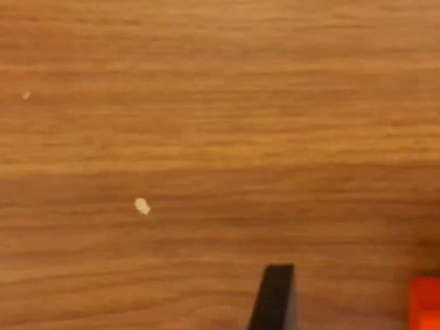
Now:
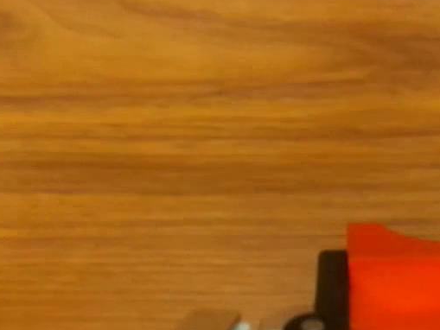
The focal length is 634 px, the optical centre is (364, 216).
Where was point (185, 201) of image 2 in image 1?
out of view
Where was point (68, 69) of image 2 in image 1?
out of view
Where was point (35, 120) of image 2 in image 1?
out of view
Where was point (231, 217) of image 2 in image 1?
out of view
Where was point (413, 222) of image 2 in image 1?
out of view
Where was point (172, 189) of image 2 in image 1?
out of view
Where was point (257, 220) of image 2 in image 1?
out of view
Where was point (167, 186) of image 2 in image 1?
out of view
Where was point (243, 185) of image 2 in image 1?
out of view
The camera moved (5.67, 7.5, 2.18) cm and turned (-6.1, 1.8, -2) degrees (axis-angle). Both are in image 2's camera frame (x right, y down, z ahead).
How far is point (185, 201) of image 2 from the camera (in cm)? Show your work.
Match in image 1: out of view, so can't triangulate
Depth: about 22.5 cm
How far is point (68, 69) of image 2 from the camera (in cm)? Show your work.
Match in image 1: out of view, so can't triangulate
Depth: about 20.6 cm
